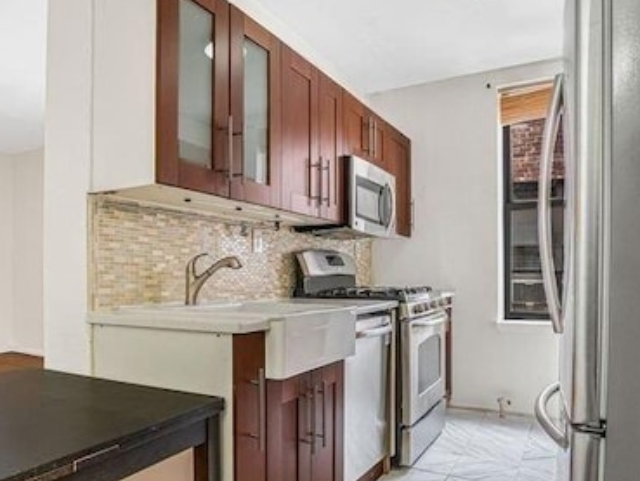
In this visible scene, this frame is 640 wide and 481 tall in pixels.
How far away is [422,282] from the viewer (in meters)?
4.04

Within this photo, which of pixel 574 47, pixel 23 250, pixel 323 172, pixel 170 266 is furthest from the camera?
pixel 23 250

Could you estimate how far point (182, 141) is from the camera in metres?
1.68

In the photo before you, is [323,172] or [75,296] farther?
[323,172]

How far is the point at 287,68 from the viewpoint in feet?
7.62

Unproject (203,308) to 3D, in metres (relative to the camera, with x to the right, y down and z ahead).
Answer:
(-0.49, 0.29, 2.01)

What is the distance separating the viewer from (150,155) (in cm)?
154

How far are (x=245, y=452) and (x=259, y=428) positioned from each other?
3.4 inches

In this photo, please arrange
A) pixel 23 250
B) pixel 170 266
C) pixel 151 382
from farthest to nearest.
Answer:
pixel 23 250
pixel 170 266
pixel 151 382

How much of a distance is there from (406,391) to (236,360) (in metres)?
1.47

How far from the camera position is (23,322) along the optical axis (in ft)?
19.0

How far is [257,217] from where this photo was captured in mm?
2592

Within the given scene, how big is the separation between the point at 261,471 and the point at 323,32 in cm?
260

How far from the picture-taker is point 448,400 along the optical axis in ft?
12.6

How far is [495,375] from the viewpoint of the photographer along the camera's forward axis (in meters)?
3.78

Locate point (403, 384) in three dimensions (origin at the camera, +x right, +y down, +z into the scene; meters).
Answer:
(0.42, 0.76, 2.61)

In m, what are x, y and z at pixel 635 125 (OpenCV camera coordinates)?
(0.54, -0.20, 0.96)

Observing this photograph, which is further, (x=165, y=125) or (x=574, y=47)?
(x=165, y=125)

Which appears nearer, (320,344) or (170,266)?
(320,344)

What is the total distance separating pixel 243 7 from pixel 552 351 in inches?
119

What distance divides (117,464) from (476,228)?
3.38 meters

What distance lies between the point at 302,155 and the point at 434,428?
6.03 feet

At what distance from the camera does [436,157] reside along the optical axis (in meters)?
4.07
